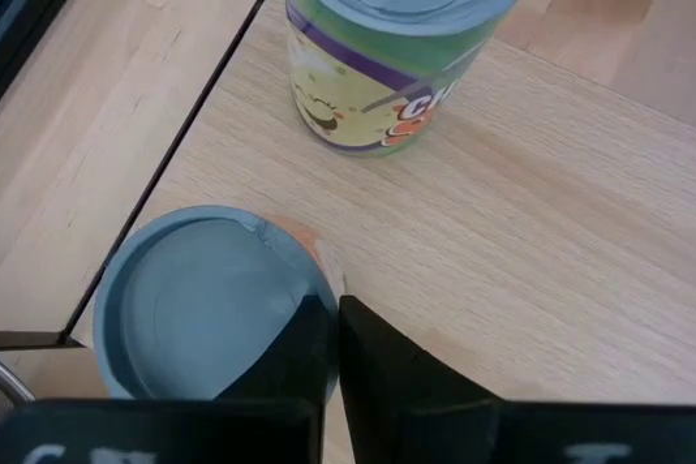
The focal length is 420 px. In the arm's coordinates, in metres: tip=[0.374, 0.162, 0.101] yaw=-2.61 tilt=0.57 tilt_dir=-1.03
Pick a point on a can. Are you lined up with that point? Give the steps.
Can: at (382, 52)
Where the gripper would land: (317, 320)
Offset right in the image ≈ 0.013 m
Offset up in the image ≈ 0.060 m
Image right, in the arm's axes = (cos(yaw), sin(yaw)) = (cos(-2.61), sin(-2.61)) = (-0.862, -0.507)
Image up, in the arm's axes = (-sin(yaw), cos(yaw)) = (0.507, -0.862)
Move = offset right × image right + offset up × image up = 0.013 × (-0.862, -0.507) + 0.060 × (0.507, -0.862) = (0.019, -0.058) m
Goal = tip + move = (0.374, 0.162) + (0.019, -0.058) = (0.393, 0.104) m
Length of the move = √(0.019² + (-0.058)²) = 0.061 m
Lined up (within 0.02 m)? 0.061 ≥ 0.02, so no
